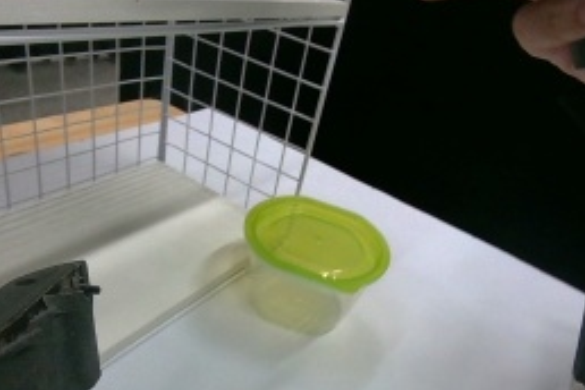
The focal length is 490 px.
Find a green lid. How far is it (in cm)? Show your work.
Pixel: (316, 241)
Opposite edges: (247, 214), (387, 267)
Size in pixels = √((387 − 247)² + (267 − 214)²) = 150 px
Real size ≈ 10.4 cm
Depth = focal length × real size ÷ size in pixels = 490 × 10.4 ÷ 150 = 34.0 cm
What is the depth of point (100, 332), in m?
0.29
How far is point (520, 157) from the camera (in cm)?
105.0
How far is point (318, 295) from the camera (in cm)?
31.9
